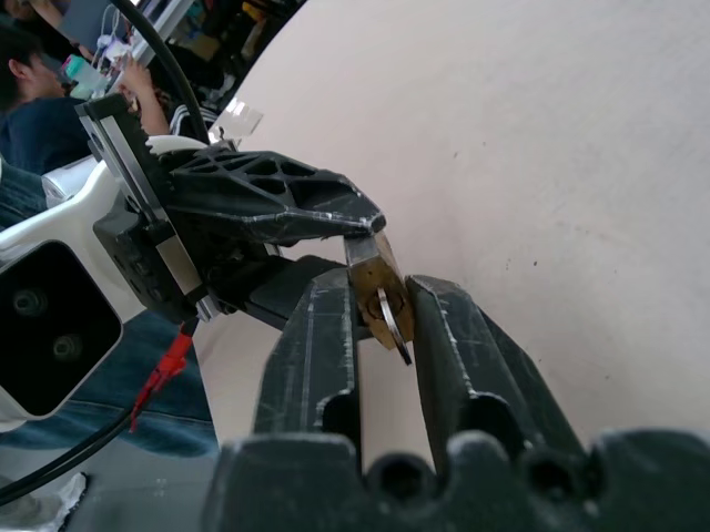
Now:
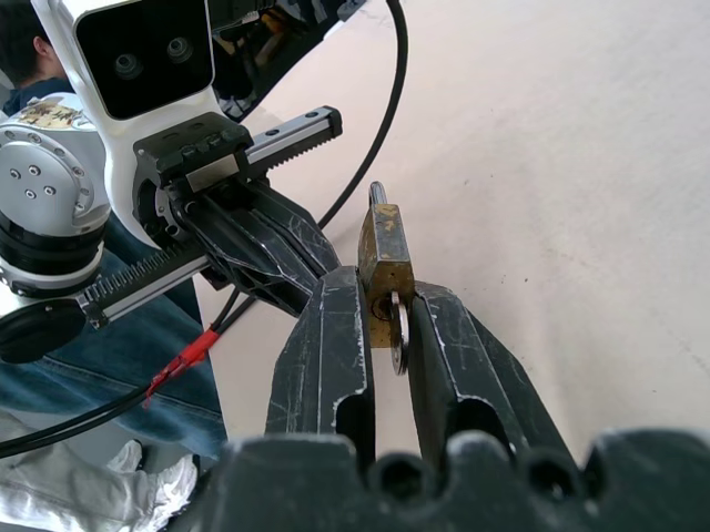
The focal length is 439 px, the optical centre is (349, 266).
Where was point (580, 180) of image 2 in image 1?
[589, 134]
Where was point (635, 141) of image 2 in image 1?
[652, 79]
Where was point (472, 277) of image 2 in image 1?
[471, 265]
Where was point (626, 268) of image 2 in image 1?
[657, 236]
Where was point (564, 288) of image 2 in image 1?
[581, 268]
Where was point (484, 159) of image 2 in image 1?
[474, 125]
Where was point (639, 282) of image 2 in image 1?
[676, 251]
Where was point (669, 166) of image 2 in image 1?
[700, 103]
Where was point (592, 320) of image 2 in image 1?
[621, 306]
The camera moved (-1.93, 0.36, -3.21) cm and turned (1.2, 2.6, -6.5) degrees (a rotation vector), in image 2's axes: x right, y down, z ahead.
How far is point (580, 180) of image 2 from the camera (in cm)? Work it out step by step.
In image 1: (589, 134)
Lens distortion: small
Without the rotation = (589, 134) rotated by (-1.2, -2.6, 6.5) degrees = (575, 173)
Parallax in y = 173 − 180 = -7 px, too small to triangulate
Depth by eye ≈ 22.4 cm
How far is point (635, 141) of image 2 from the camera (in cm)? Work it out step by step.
In image 1: (652, 79)
Lens distortion: small
Without the rotation = (652, 79) rotated by (-1.2, -2.6, 6.5) degrees = (639, 128)
Parallax in y = 128 − 141 = -13 px
Pixels from centre = 128 − 266 = -138 px
Depth = (focal length × move down − pixels from centre × move ahead) / parallax = (439 × 0.36 − (-138) × (-3.21)) / (-13) = (158.04 − 442.98) / (-13) = -284.94 / (-13) = 21.9 cm
